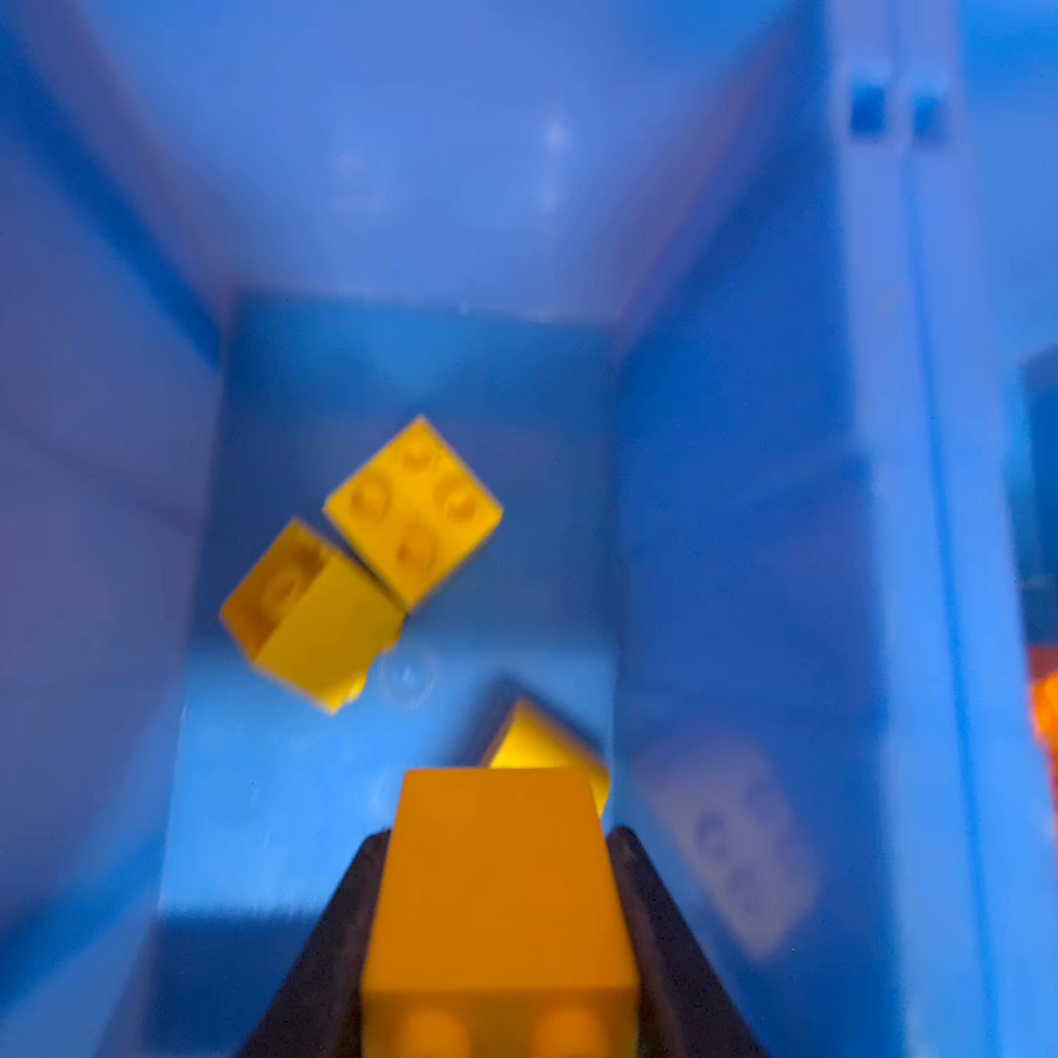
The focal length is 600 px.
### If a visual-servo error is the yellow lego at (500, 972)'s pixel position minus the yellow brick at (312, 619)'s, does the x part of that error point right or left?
right

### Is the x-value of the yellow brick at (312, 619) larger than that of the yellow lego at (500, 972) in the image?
no

